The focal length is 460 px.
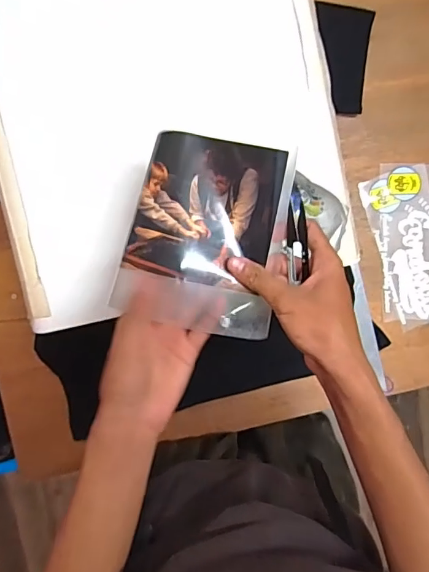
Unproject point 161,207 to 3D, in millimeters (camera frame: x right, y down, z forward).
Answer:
(-47, -70, 409)

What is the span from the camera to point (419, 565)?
0.355 meters

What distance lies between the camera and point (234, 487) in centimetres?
49.8

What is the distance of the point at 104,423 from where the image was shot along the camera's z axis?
38.5 centimetres

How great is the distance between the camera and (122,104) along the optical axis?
54.5cm

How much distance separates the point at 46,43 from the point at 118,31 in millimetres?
82

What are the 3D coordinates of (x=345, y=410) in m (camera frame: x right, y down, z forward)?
(0.107, 0.100, 0.376)

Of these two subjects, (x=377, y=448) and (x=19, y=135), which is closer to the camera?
(x=377, y=448)

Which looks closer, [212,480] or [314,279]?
[314,279]

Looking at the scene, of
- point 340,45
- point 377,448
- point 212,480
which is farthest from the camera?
point 340,45

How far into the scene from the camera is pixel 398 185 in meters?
0.720

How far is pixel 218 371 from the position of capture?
76.0 cm

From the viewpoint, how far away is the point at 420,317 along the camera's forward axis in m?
0.735

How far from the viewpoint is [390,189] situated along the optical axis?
28.39 inches

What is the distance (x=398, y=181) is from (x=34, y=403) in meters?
0.663

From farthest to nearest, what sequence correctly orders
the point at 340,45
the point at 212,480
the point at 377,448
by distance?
1. the point at 340,45
2. the point at 212,480
3. the point at 377,448

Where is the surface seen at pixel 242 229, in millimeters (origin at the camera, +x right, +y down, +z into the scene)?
(25, -51, 414)

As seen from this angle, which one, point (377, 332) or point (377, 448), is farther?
point (377, 332)

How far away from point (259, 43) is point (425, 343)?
516mm

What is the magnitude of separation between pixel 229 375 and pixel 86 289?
1.009 ft

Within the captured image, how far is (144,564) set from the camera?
0.420m

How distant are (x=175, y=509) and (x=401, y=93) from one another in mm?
674

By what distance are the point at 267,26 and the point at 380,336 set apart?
0.480 meters
